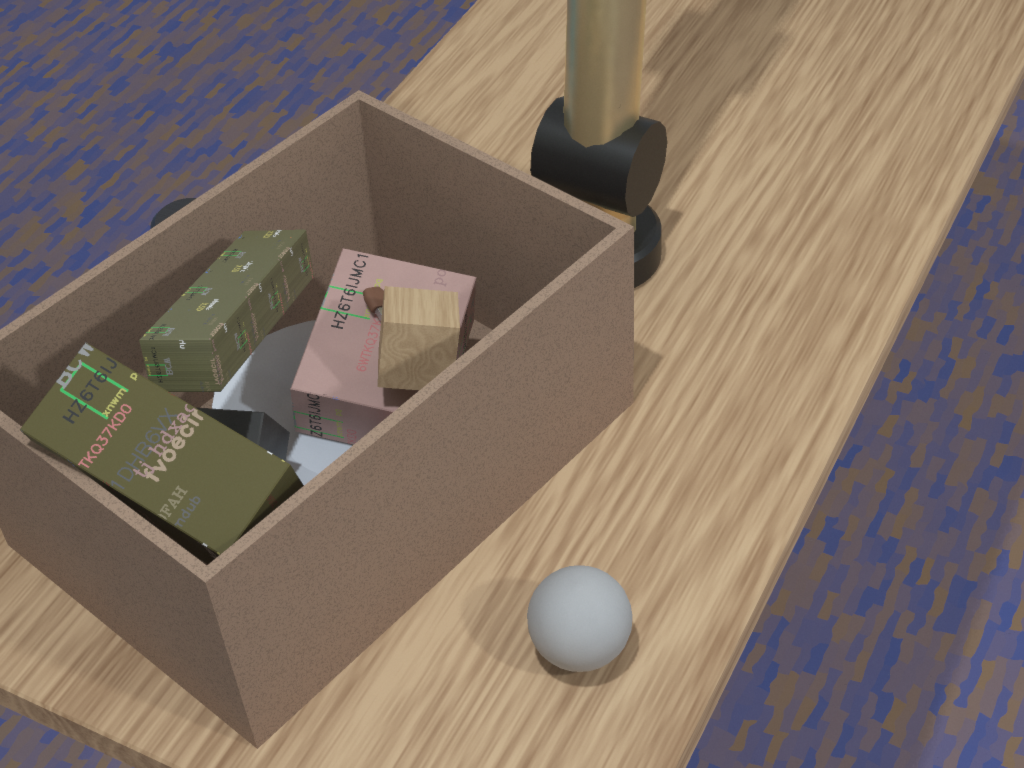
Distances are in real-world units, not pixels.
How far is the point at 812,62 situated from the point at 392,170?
476mm

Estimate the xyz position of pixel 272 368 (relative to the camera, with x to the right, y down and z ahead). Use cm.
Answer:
(-17.7, -1.1, 117.9)

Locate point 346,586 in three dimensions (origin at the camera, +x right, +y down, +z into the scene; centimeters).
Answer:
(-10.3, 12.6, 99.3)

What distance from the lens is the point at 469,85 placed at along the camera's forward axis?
4.870ft

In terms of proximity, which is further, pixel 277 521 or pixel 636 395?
pixel 636 395

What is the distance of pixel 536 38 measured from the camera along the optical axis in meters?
1.533

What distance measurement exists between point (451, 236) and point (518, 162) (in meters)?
0.213

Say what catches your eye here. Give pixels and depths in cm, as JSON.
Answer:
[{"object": "box", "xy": [227, 311], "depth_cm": 98.8}, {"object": "ball", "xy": [579, 618], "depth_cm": 98.1}]

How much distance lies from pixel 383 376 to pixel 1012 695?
1.331m

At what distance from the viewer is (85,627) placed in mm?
1071

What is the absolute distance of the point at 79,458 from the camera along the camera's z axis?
93.3 centimetres

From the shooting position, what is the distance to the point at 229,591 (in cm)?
89.8

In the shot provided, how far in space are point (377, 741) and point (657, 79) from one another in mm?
727

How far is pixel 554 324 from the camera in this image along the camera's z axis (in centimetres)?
104.5

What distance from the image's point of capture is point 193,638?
953mm

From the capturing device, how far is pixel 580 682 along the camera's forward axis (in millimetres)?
1020

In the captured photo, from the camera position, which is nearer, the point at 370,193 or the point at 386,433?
the point at 386,433

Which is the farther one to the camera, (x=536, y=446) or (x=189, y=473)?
(x=536, y=446)
